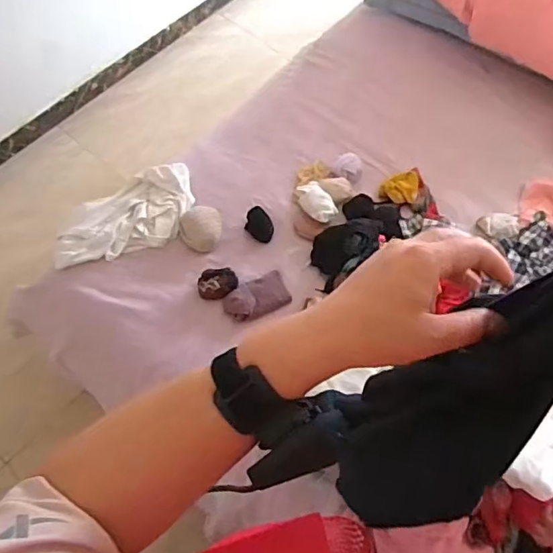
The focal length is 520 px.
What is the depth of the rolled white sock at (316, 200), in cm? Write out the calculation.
Edge pixels: (297, 186), (331, 221)
Physical size ≈ 10.0 cm
Size in pixels = sqrt((331 - 297)^2 + (221 - 186)^2) = 49 px
Depth = focal length * physical size / size in pixels = 520 * 10.0 / 49 = 106.1 cm
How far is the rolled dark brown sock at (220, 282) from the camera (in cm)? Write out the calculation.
Edge pixels: (197, 283), (238, 283)
Physical size ≈ 8.2 cm
Size in pixels = 238 - 197 = 41 px
Depth = focal length * physical size / size in pixels = 520 * 8.2 / 41 = 104.0 cm
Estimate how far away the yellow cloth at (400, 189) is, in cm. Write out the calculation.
Edge pixels: (379, 187), (420, 187)
Physical size ≈ 8.8 cm
Size in pixels = 420 - 379 = 41 px
Depth = focal length * physical size / size in pixels = 520 * 8.8 / 41 = 111.6 cm
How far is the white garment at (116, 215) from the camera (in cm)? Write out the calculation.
Edge pixels: (58, 238), (195, 199)
Physical size ≈ 29.8 cm
Size in pixels = sqrt((195 - 58)^2 + (238 - 199)^2) = 142 px
Depth = focal length * physical size / size in pixels = 520 * 29.8 / 142 = 109.1 cm
